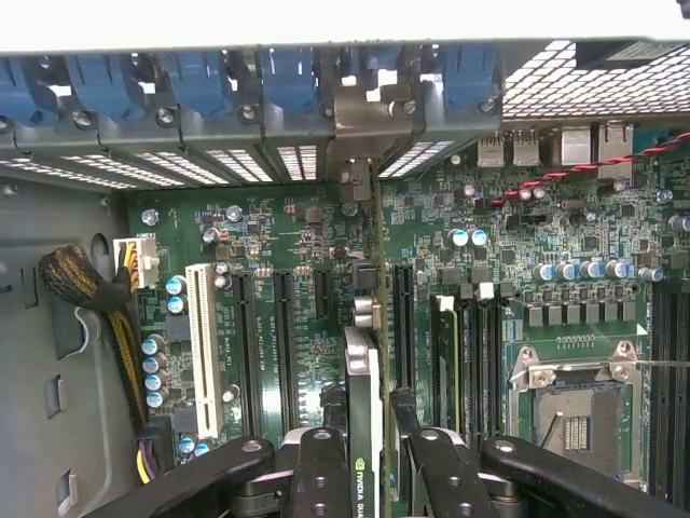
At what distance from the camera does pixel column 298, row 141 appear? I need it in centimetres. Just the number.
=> 11.5
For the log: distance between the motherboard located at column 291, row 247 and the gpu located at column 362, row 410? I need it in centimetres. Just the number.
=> 10.0
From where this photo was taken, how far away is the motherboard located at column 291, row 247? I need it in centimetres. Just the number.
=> 21.8
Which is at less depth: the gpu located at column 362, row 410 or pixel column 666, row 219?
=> gpu located at column 362, row 410
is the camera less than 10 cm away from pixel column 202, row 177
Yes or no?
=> No.
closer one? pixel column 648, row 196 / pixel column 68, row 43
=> pixel column 68, row 43
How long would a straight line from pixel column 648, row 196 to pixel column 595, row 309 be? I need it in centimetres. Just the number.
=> 6.8
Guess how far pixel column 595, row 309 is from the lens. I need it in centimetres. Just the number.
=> 22.3
